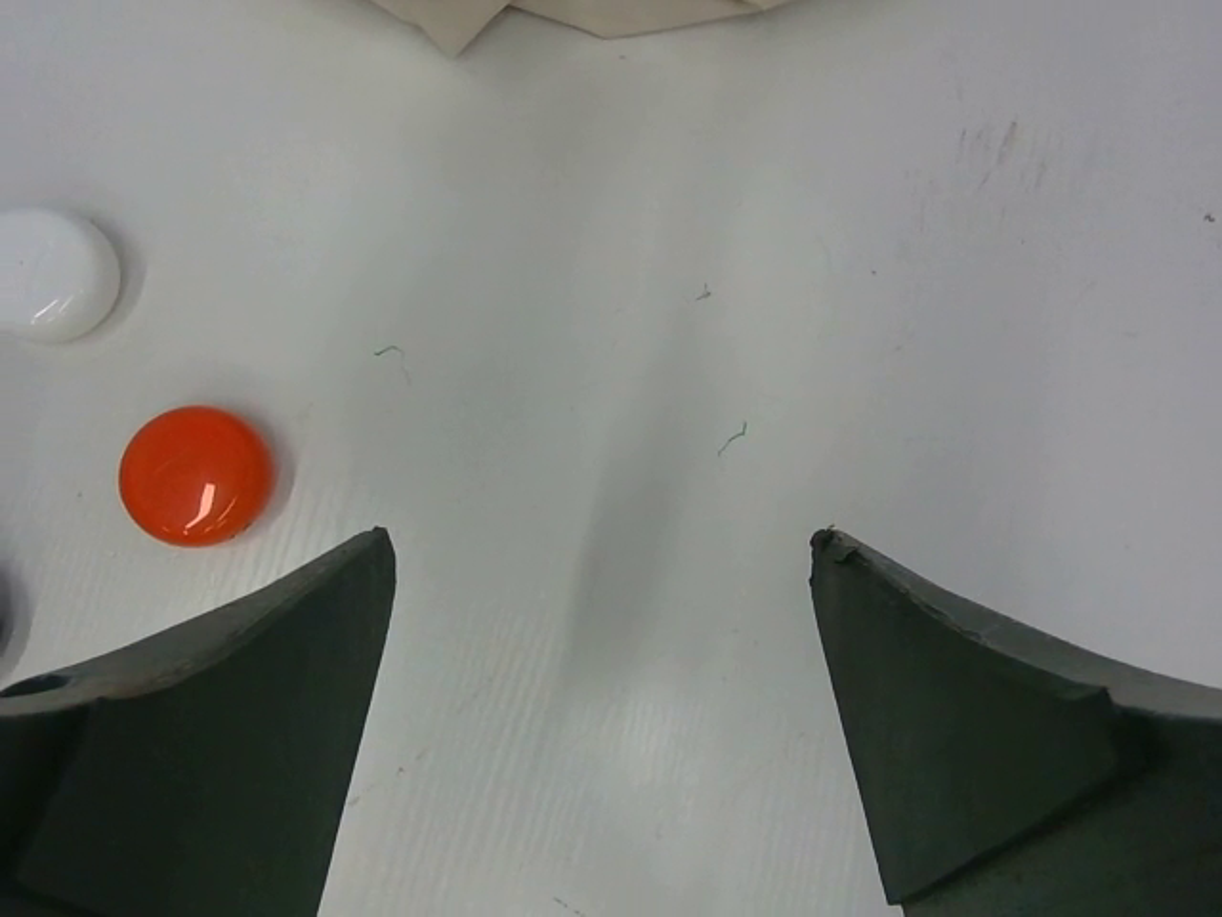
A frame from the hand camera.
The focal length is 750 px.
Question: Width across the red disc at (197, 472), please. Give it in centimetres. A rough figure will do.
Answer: 5

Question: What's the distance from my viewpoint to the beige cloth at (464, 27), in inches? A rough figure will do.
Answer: 11

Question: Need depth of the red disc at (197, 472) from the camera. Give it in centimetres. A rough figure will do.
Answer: 25

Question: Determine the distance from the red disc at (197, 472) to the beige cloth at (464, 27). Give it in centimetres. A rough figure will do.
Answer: 19

